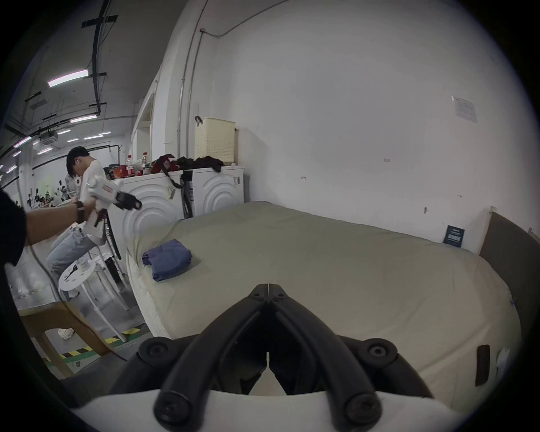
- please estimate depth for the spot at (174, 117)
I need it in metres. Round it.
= 1.52
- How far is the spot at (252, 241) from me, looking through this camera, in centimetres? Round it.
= 75
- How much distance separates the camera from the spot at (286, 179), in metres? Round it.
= 1.40
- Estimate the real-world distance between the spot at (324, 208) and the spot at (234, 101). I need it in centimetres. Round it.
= 157
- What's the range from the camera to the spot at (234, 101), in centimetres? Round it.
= 154
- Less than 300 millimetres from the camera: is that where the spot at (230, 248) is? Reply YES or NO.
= NO
